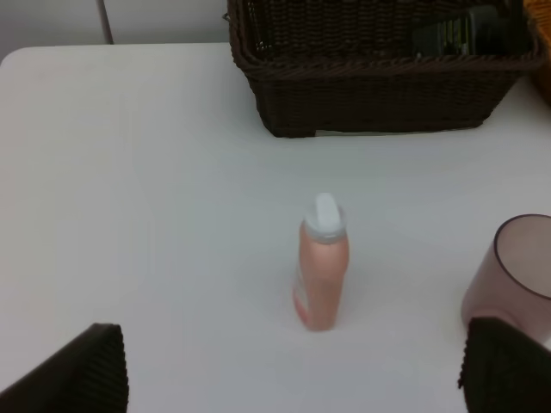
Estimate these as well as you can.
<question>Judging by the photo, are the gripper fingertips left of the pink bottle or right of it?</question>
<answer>Left</answer>
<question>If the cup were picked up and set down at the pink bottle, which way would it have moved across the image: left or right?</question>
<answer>Left</answer>
